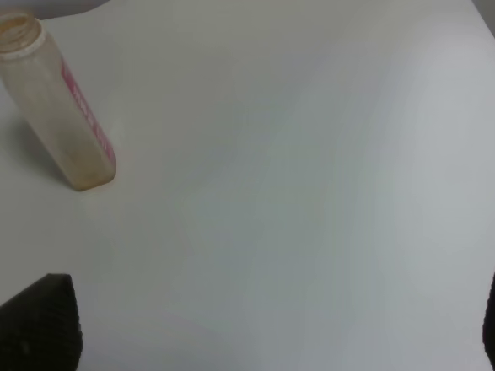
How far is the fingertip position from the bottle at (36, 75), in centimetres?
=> 28.7 centimetres.
